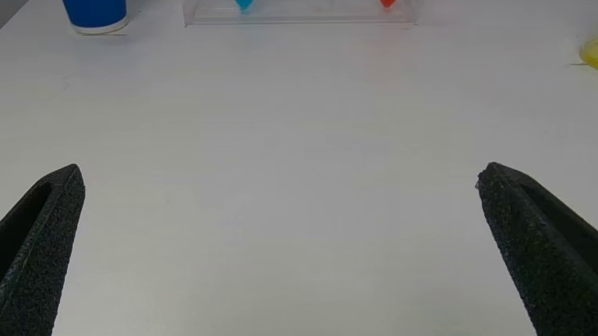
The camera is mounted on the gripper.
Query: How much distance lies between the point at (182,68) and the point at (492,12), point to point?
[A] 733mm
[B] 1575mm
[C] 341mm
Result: [C] 341mm
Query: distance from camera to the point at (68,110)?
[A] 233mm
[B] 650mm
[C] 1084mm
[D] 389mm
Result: [D] 389mm
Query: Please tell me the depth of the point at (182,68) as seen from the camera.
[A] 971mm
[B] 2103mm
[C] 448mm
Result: [C] 448mm
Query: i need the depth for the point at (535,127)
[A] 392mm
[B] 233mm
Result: [A] 392mm
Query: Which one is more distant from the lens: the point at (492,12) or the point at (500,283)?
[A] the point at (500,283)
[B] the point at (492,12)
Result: [B] the point at (492,12)
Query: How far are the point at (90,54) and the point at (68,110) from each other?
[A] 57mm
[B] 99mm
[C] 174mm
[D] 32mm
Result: [B] 99mm
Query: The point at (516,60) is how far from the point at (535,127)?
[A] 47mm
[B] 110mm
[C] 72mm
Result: [B] 110mm
